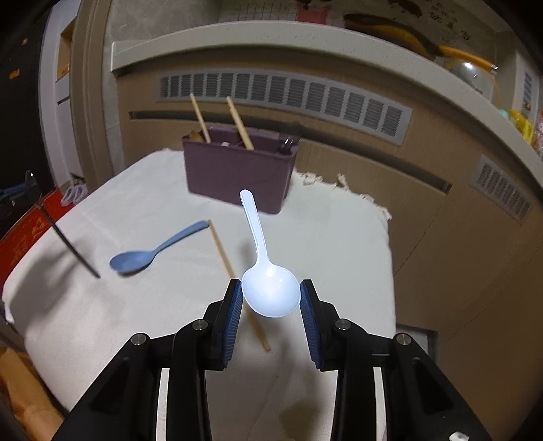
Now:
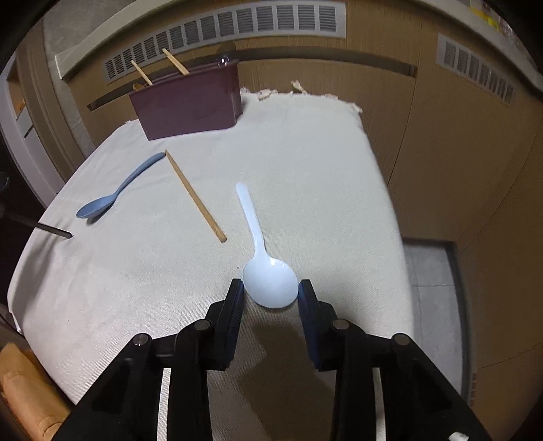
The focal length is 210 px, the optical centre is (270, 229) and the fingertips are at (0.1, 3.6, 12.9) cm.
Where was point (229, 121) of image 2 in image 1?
[275, 208]
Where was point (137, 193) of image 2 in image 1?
[176, 264]
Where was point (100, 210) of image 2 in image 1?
[136, 267]
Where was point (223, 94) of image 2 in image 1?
[279, 183]
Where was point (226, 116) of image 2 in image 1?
[275, 203]
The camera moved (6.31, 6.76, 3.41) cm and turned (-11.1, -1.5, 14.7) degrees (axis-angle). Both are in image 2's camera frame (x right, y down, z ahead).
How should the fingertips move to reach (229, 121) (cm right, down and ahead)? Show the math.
Match in image 1: (275, 208)
Lens distortion: too large to triangulate
Depth ≈ 28.7 cm
Right of the camera ≈ -6.3 cm
Down from the camera ≈ -16.7 cm
From the fingertips = (right, down, depth) - fingertips = (-6.3, -16.7, 28.7) - (0.1, 3.6, 12.9) = (-6.4, -20.3, 15.8) cm
Between the fingers? no
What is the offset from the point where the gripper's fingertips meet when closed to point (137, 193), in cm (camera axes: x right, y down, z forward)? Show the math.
Match in image 1: (176, 264)
Lens distortion: too large to triangulate
Depth ≈ 21.5 cm
Right of the camera ≈ -16.1 cm
Down from the camera ≈ -4.4 cm
From the fingertips = (right, down, depth) - fingertips = (-16.1, -4.4, 21.5) - (0.1, 3.6, 12.9) = (-16.2, -8.0, 8.6) cm
Between the fingers? no
